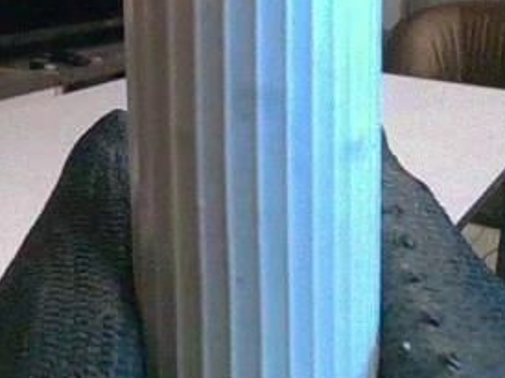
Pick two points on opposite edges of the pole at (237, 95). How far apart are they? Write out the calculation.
True size ≈ 2.1 cm
Endpoints: (128, 95), (378, 95)
Size in the image = 378 − 128 = 250 px
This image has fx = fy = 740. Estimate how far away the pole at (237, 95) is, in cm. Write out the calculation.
Depth = focal length × true size / size in the image = 740 × 2.1 / 250 = 6.2 cm
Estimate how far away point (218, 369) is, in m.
0.061
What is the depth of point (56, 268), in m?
0.066
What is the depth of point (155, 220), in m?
0.063
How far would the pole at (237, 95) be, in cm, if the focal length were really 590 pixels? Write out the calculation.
Depth = focal length × true size / size in the image = 590 × 2.1 / 250 = 5.0 cm
